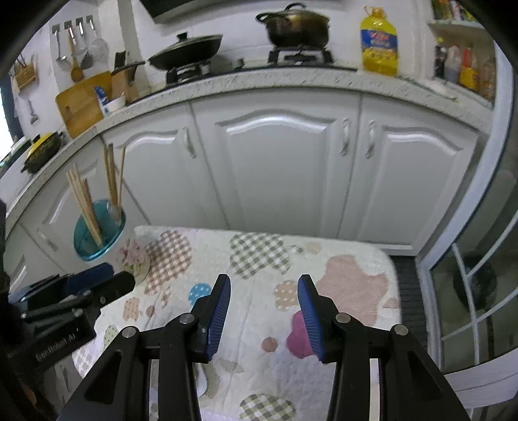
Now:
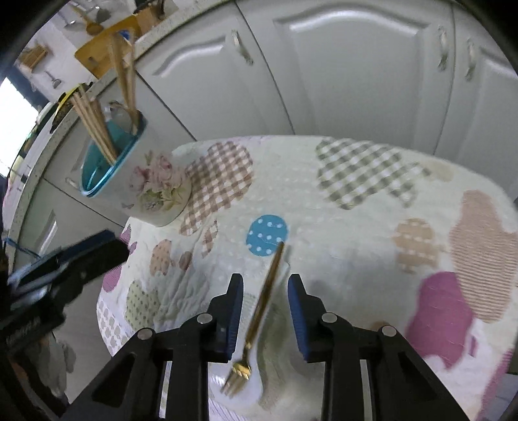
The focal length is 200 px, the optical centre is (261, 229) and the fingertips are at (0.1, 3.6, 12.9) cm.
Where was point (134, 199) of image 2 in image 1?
[117, 267]
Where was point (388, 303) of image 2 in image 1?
[272, 328]
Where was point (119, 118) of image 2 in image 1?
[113, 214]
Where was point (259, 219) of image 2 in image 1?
[196, 286]
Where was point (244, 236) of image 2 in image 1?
[187, 295]
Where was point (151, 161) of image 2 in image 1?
[129, 245]
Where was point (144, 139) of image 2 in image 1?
[125, 229]
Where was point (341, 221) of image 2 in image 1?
[242, 286]
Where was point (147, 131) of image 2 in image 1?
[127, 223]
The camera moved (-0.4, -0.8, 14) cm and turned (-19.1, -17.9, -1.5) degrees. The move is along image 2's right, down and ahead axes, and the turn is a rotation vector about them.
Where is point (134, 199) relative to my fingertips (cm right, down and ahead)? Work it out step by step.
Same point in image 1: (117, 267)
Lens distortion: too large to triangulate
Estimated depth ≈ 18.9 cm
Right of the camera ≈ -14.1 cm
Down from the camera ≈ -3.5 cm
From the fingertips = (right, down, depth) - fingertips = (-14.1, -3.5, 18.9) - (0.1, 3.6, 12.9) = (-14.2, -7.1, 6.0) cm
If I closed now, would that point be between the fingertips? no
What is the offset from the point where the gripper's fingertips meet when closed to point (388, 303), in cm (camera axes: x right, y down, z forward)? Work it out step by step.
Same point in image 1: (272, 328)
Lens distortion: too large to triangulate
Estimated depth ≈ 12.5 cm
Right of the camera ≈ 9.9 cm
Down from the camera ≈ 5.7 cm
From the fingertips = (right, down, depth) - fingertips = (9.9, 5.7, 12.5) - (0.1, 3.6, 12.9) = (9.8, 2.1, -0.4) cm
If I closed now, would that point be between the fingertips? no
